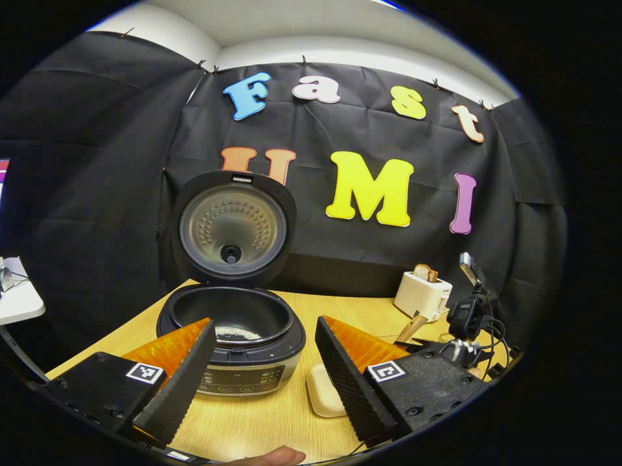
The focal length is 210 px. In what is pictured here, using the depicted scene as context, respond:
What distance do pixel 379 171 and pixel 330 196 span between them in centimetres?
21.1

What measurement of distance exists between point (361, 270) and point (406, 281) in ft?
0.58

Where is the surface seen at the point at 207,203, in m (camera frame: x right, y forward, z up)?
(-0.158, 0.283, 0.053)

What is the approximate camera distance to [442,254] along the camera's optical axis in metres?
0.69

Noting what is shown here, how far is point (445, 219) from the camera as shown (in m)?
0.67

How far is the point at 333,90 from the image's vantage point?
68.6 cm

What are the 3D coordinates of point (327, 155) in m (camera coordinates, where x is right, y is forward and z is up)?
(0.070, 0.698, 0.316)

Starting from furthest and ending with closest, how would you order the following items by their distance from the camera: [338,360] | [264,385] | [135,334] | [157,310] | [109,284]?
[109,284]
[157,310]
[135,334]
[264,385]
[338,360]

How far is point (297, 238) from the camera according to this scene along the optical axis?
0.71 m

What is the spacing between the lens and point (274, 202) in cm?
31.1

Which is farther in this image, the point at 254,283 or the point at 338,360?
the point at 254,283

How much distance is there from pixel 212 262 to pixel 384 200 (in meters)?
0.60

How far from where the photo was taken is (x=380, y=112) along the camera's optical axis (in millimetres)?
668

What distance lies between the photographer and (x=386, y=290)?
74.4 cm

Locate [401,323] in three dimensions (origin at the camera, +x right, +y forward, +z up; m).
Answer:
(0.290, 0.526, -0.304)

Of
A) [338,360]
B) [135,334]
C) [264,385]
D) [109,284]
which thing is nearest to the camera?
[338,360]

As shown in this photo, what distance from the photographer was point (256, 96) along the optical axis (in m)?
0.72

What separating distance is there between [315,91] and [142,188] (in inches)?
34.17

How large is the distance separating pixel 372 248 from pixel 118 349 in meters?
0.78

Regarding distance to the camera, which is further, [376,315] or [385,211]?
[385,211]

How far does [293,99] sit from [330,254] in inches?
29.03

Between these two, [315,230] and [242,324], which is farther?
[315,230]

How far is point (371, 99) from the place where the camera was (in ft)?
2.19
